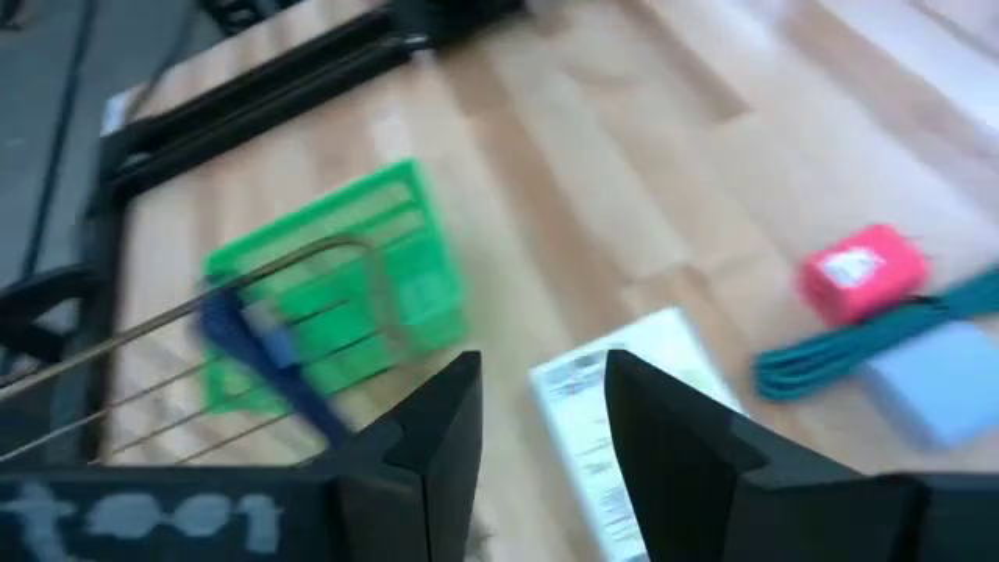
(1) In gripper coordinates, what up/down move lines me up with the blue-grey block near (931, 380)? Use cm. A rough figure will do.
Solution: 5 centimetres down.
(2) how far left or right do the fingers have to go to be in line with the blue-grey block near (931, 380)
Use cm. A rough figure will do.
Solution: 17 centimetres right.
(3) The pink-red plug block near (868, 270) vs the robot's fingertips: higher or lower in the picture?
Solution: Higher.
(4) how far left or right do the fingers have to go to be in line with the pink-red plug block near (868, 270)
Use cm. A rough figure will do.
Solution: 16 centimetres right.
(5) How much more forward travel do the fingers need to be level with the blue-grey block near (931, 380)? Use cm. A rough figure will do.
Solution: 9 centimetres.
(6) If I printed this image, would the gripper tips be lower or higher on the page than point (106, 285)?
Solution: Lower.
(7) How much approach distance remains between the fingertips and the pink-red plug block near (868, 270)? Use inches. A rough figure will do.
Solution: 5 inches.
